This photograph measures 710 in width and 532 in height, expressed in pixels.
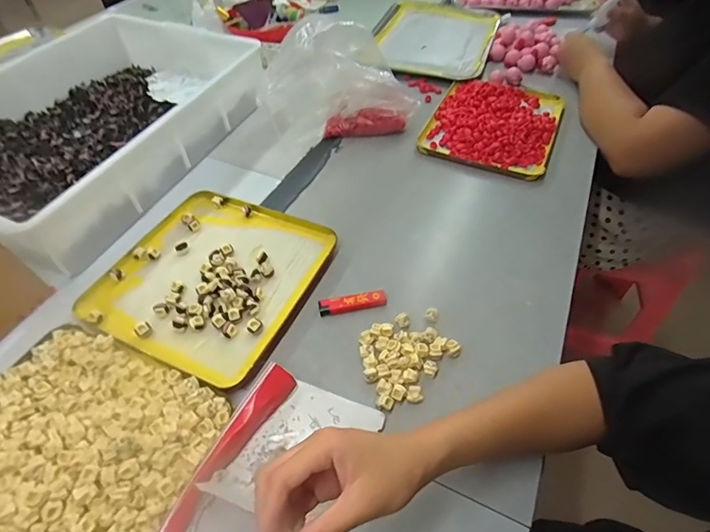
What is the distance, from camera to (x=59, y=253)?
0.478 meters

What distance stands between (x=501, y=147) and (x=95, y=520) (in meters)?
0.656

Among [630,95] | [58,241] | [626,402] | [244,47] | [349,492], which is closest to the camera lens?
[349,492]

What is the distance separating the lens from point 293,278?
1.657ft

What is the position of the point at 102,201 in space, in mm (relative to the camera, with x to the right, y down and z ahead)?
(-314, -80, 512)

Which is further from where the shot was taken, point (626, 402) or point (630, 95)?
point (630, 95)

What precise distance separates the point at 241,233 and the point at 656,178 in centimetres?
68.8

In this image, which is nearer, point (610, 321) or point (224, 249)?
point (224, 249)

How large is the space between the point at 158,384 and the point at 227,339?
0.259 ft

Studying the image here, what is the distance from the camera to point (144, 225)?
0.625 meters

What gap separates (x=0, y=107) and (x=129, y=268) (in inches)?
15.80

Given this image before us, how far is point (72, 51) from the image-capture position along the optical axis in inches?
28.77

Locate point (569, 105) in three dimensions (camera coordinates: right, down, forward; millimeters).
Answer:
(383, -286, 733)

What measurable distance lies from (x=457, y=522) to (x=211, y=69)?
2.604 ft

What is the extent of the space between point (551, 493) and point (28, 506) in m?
0.524

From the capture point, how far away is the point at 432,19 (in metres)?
0.947

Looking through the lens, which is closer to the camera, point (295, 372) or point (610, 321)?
point (295, 372)

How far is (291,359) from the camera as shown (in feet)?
1.436

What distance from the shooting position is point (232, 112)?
2.227 ft

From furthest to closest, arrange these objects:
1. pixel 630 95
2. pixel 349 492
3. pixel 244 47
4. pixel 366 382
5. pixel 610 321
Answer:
pixel 610 321
pixel 244 47
pixel 630 95
pixel 366 382
pixel 349 492

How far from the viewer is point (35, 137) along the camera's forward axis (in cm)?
65.5

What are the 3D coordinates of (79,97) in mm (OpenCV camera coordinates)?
(-483, -296, 722)

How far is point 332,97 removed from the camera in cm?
66.4
